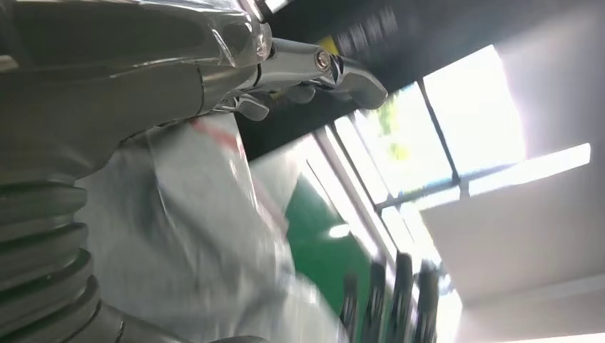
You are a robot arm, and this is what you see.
(1) Where along the depth axis is the surface at <330, 41>, counting from the camera?
A) 65.9 cm B) 30.8 cm
Solution: B
